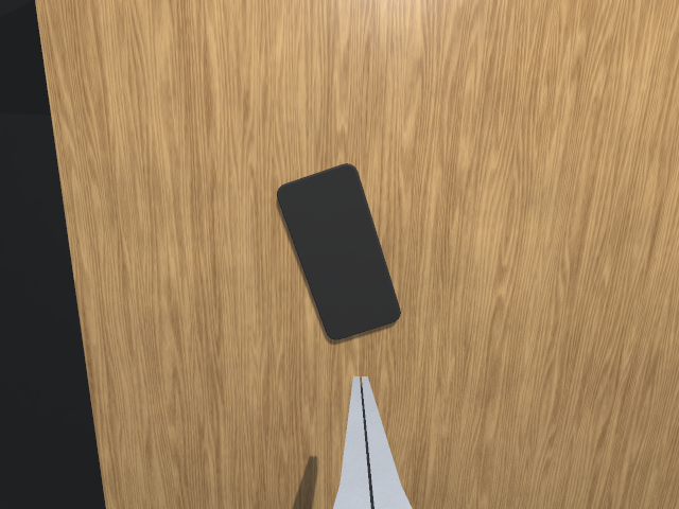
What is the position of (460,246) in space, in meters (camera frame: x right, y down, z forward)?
(0.110, -0.007, 0.282)

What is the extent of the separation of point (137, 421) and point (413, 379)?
27.8cm

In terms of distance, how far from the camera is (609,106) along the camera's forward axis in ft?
0.859

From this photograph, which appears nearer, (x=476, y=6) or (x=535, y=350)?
(x=476, y=6)

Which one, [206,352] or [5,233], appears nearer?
[206,352]

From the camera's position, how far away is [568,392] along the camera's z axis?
0.313 metres

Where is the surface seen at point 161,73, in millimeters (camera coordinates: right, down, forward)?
(-144, -146, 251)

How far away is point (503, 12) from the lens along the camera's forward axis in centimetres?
24.7

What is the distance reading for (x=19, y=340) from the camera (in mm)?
1164

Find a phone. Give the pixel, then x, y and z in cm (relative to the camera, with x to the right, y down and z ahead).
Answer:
(340, 250), at (0.0, -0.3, 27.3)

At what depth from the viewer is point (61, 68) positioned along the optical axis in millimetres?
249

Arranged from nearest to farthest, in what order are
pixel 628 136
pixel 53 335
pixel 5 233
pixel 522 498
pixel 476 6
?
1. pixel 476 6
2. pixel 628 136
3. pixel 522 498
4. pixel 5 233
5. pixel 53 335

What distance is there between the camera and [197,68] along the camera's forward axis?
0.251 m

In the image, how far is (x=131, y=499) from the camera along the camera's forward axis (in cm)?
32.8

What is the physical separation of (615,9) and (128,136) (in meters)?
0.409

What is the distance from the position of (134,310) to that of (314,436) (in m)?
0.215

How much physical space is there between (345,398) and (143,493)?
0.239 m

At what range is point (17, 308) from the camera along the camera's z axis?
3.739ft
